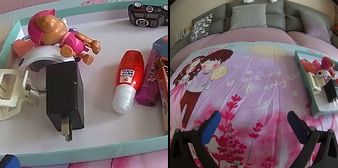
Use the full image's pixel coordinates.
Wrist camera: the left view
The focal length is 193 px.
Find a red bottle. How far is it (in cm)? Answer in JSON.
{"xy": [129, 79], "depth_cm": 18.1}
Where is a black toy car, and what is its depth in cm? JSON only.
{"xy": [152, 15], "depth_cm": 25.1}
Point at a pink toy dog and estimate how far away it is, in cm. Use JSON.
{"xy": [57, 34], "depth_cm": 17.7}
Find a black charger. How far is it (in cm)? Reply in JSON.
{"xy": [64, 95], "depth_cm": 15.5}
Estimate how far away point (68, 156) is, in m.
0.143
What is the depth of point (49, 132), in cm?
17.8
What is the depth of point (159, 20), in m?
0.254
